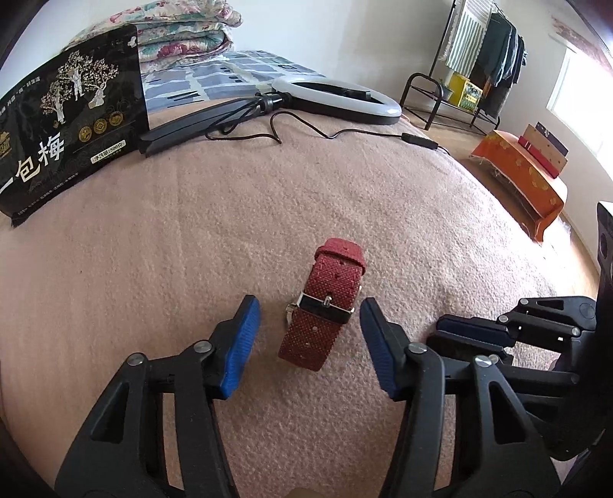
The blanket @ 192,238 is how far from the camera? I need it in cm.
About 14.7 cm.
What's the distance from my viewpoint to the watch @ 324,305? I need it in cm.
Around 8.0 cm.
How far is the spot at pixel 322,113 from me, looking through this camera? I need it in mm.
I'd say 319 mm.
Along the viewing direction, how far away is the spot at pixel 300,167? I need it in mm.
Roughly 219 mm from the viewpoint.
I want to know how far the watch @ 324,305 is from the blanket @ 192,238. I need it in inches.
I'd say 4.4 in.
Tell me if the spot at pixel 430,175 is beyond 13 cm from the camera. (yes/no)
Yes
